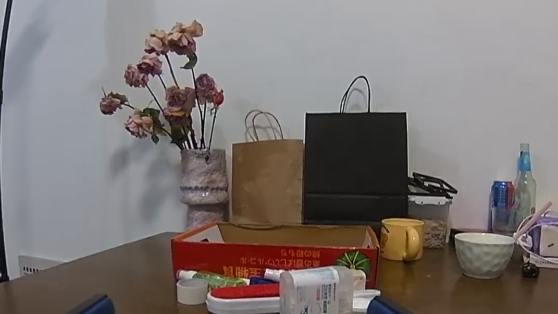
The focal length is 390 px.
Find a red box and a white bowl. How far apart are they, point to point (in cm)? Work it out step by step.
Red box: at (236, 250), depth ≈ 60.6 cm
White bowl: at (482, 255), depth ≈ 56.9 cm
Difference in the image plane ≈ 42.0 cm
Depth difference = 60.6 − 56.9 = 3.7 cm
Total distance = √(difference in the image plane² + depth difference²) = √(42.0² + 3.7²) = 42.2 cm
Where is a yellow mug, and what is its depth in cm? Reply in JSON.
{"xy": [401, 236], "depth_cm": 74.7}
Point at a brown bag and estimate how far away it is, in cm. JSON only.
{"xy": [265, 194], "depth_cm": 101.7}
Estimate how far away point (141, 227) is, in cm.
123.5
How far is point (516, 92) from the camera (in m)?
0.830
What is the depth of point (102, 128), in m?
1.254
